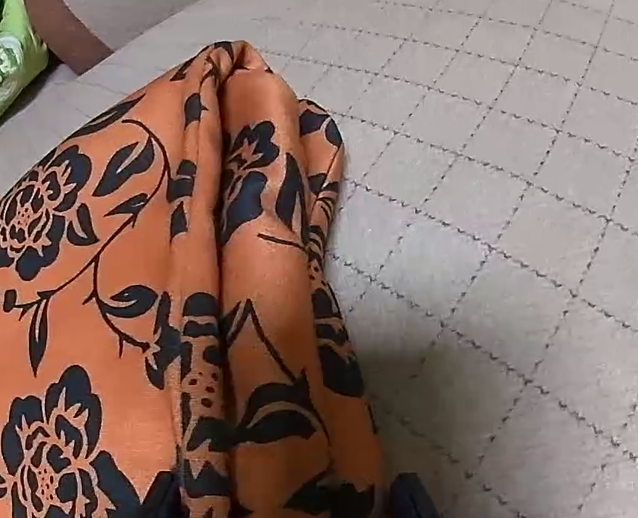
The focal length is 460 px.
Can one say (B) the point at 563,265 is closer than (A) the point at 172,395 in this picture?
No

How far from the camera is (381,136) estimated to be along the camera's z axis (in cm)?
20.7

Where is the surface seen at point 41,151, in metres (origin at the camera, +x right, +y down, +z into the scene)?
(-0.286, -0.130, 0.421)

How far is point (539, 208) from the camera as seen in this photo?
0.514ft

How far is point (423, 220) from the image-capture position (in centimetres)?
17.4

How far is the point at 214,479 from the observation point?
9.2cm

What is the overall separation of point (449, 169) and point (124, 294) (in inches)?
5.20

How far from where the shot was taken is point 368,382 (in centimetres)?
15.0

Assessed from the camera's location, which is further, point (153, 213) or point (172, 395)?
point (153, 213)

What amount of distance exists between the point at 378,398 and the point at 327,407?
0.040 meters

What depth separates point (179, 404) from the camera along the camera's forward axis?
103 mm

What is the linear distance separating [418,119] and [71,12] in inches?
19.99

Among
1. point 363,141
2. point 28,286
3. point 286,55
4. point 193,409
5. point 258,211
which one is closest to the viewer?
point 193,409

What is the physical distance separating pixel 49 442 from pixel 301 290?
101 millimetres

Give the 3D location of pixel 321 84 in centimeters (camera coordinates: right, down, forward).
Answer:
(0.3, -9.9, 24.7)

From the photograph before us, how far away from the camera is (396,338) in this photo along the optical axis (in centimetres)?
15.4

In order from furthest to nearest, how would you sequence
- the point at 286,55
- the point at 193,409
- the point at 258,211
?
the point at 286,55
the point at 258,211
the point at 193,409

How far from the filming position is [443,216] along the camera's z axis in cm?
17.2

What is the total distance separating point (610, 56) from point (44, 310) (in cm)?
27.5

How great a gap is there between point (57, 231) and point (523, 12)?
0.848ft

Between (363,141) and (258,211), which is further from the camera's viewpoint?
(363,141)

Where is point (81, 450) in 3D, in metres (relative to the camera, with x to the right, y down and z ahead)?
(-0.075, 0.058, 0.123)

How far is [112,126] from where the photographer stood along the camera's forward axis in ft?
0.570
